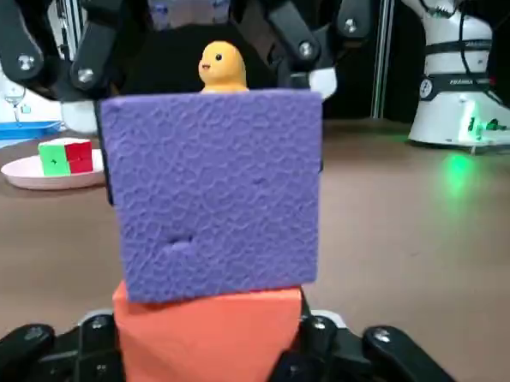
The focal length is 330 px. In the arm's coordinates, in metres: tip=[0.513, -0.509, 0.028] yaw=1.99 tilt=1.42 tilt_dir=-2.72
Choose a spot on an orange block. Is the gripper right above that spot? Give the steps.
Orange block: at (227, 338)
Where the gripper would land: (219, 288)
Gap right in the picture ≈ 0.006 m
Gap up in the picture ≈ -0.055 m
Picture right, in the arm's axes = (cos(yaw), sin(yaw)) = (cos(1.99), sin(1.99)) = (-0.407, 0.913)
Picture up, in the arm's axes = (-sin(yaw), cos(yaw)) = (-0.913, -0.407)
Move = gap right * picture right + gap up * picture up = 0.006 * (-0.407, 0.913) + (-0.055) * (-0.913, -0.407) = (0.048, 0.028) m
Goal = tip + move = (0.513, -0.509) + (0.048, 0.028) = (0.561, -0.481) m
Length of the move = sqrt(0.048^2 + 0.028^2) = 0.056 m
Lined up (within 0.02 m)? 0.056 >= 0.02, so no
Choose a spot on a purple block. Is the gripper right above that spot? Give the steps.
Purple block: at (213, 172)
Where the gripper would land: (219, 288)
Gap right in the picture ≈ 0.005 m
Gap up in the picture ≈ -0.055 m, ignoring height (the point only appears above the landing spot because of the viewpoint)
Picture right, in the arm's axes = (cos(yaw), sin(yaw)) = (cos(1.99), sin(1.99)) = (-0.407, 0.913)
Picture up, in the arm's axes = (-sin(yaw), cos(yaw)) = (-0.913, -0.407)
Move = gap right * picture right + gap up * picture up = 0.005 * (-0.407, 0.913) + (-0.055) * (-0.913, -0.407) = (0.048, 0.027) m
Goal = tip + move = (0.513, -0.509) + (0.048, 0.027) = (0.561, -0.482) m
Length of the move = sqrt(0.048^2 + 0.027^2) = 0.055 m
Lined up (within 0.02 m)? 0.055 >= 0.02, so no
